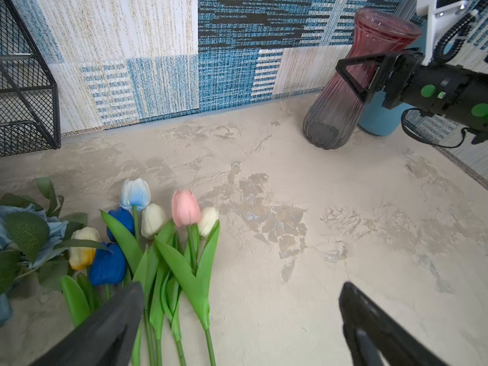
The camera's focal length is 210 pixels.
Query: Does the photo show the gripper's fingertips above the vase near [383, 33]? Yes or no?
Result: No
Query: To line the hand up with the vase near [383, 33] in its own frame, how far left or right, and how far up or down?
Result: Right 21.4 cm and up 12.8 cm
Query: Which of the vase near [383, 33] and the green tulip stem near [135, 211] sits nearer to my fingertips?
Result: The green tulip stem
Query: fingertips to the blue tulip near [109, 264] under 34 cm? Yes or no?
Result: Yes
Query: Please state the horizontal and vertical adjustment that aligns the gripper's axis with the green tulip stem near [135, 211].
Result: Left 13.5 cm and down 7.3 cm
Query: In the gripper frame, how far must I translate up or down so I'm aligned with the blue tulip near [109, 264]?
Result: Down 9.5 cm
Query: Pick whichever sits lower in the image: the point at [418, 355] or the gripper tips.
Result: The point at [418, 355]
